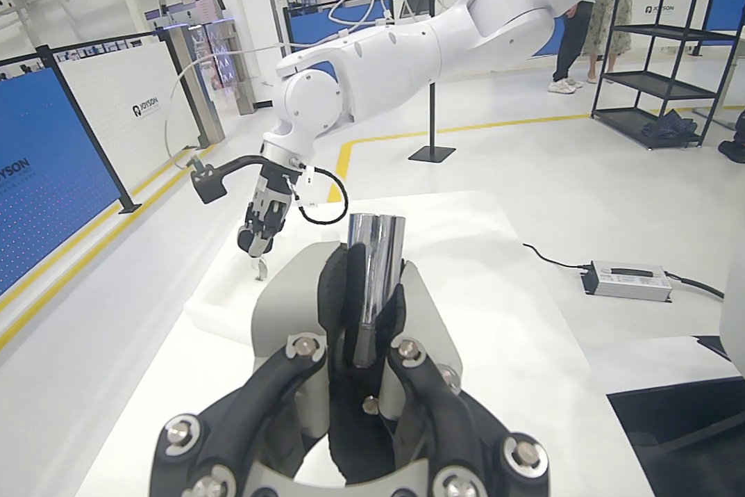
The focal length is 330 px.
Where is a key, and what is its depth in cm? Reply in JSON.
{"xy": [261, 270], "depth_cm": 58.3}
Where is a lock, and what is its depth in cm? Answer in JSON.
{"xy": [375, 245], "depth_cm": 11.5}
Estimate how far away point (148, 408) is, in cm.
43.1
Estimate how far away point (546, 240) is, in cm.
158.4
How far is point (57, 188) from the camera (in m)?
2.093
